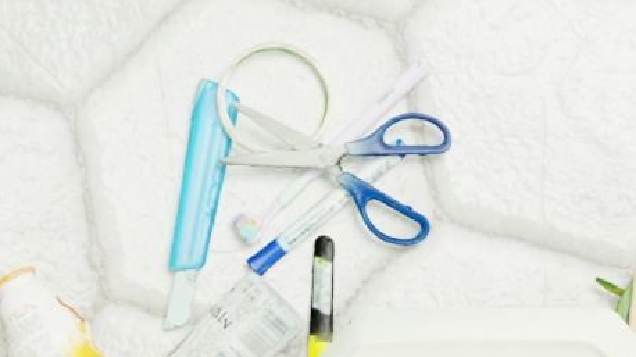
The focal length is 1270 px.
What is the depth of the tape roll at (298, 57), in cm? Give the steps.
Opposite edges: (218, 98), (330, 98)
Actual size ≈ 8.3 cm
Size in the image = 330 - 218 = 112 px
Distance from the camera = focal length · actual size / size in the image = 1270 · 8.3 / 112 = 94.1 cm
